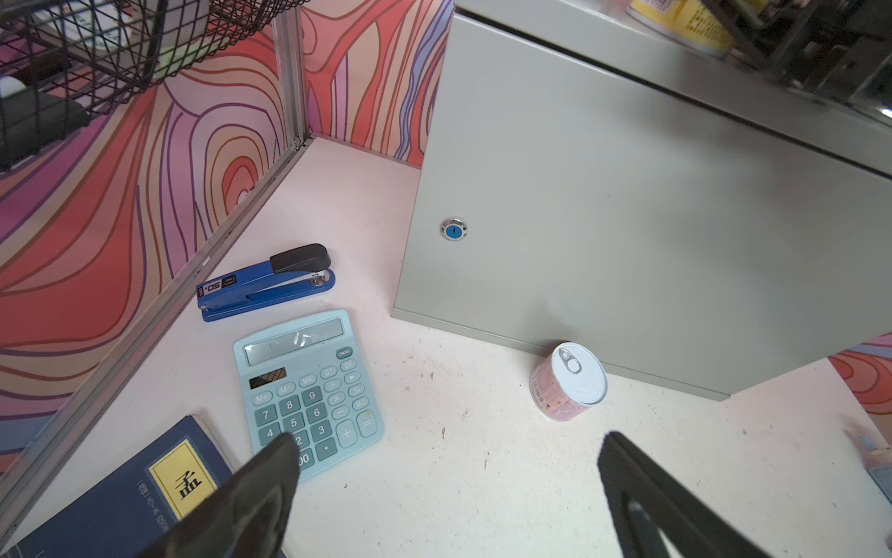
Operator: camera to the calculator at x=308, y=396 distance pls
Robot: 324 mm
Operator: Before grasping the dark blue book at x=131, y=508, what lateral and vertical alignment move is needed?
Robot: 255 mm to the left; 184 mm down
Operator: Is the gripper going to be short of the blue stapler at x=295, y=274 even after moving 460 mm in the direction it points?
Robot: no
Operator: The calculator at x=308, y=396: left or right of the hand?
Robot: left
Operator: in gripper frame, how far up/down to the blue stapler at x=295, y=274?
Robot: 84 mm down
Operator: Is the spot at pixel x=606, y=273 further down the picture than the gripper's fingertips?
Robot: no
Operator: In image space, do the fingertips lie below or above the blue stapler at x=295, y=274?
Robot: below
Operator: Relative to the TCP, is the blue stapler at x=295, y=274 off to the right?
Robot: no
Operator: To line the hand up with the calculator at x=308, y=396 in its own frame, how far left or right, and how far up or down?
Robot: 144 mm to the left; 164 mm down
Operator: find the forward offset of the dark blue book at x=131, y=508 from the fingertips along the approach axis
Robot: 88 mm
